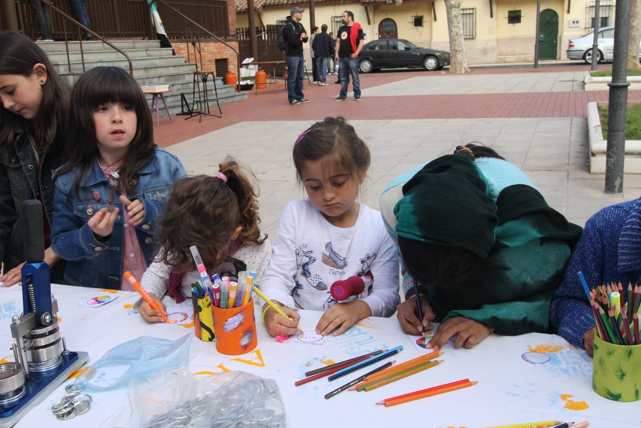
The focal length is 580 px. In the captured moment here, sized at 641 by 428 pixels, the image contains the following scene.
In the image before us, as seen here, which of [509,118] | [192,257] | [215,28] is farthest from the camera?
[215,28]

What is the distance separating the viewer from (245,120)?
10.7 meters

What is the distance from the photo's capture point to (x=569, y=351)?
1.54 metres

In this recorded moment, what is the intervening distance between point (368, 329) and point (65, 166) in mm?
1439

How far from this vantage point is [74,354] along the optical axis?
5.20ft

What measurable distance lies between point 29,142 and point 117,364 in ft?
4.57

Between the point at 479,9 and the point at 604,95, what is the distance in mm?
18092

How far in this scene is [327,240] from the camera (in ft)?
7.10

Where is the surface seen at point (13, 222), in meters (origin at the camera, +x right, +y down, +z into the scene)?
(-1.39, 0.04, 2.61)

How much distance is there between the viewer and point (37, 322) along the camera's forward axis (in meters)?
1.49

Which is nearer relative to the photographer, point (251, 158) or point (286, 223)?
point (286, 223)

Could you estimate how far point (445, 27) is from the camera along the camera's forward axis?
28293 mm

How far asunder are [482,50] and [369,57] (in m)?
8.17

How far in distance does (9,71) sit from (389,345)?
6.13 feet

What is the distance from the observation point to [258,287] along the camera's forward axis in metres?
2.15

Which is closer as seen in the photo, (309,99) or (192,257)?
(192,257)

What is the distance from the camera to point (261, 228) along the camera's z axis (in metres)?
4.61

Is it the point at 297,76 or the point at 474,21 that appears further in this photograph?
the point at 474,21

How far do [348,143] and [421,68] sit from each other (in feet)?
73.5

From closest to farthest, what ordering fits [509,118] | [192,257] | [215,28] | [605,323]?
[605,323] → [192,257] → [509,118] → [215,28]

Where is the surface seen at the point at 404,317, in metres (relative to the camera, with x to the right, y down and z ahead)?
(0.25, 0.31, 1.70)

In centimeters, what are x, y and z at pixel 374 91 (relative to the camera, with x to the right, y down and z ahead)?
(137, -312, 1469)

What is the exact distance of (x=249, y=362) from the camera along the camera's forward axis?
5.16ft
